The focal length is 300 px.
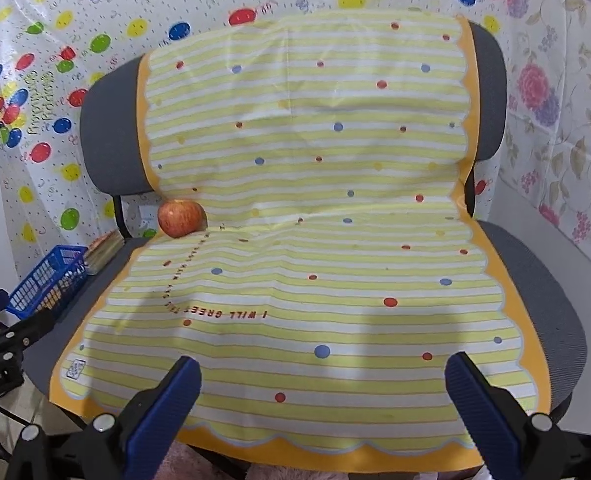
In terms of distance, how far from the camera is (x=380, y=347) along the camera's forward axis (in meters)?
0.269

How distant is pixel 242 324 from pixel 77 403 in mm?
236

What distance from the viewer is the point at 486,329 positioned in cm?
25.8

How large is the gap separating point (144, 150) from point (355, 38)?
1.346 feet

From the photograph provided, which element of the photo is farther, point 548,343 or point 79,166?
point 79,166

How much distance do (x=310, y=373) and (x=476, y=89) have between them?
467mm

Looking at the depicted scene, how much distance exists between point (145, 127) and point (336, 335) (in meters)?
0.484

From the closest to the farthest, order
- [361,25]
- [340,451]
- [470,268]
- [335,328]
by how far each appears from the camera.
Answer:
[340,451]
[335,328]
[470,268]
[361,25]

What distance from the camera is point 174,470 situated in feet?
0.859

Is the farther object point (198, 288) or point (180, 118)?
point (180, 118)

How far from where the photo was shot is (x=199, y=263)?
1.392 ft

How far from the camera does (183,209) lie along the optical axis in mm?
513

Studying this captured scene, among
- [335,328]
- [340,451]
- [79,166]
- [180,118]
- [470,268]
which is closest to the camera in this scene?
[340,451]

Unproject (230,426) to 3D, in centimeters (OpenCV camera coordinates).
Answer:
(-6.3, 16.6, 23.4)

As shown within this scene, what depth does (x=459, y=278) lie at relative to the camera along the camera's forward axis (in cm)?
33.1

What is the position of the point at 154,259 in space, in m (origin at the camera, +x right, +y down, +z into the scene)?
(-0.236, 0.026, 0.472)

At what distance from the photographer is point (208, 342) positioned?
0.986ft

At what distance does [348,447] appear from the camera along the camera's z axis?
0.210 metres

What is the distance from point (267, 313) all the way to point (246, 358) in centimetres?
5.7

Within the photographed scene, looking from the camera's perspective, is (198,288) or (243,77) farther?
(243,77)

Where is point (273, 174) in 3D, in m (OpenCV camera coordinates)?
(-0.037, -0.109, 0.497)

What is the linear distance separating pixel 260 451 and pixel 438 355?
0.616 feet

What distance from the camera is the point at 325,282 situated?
1.166 ft
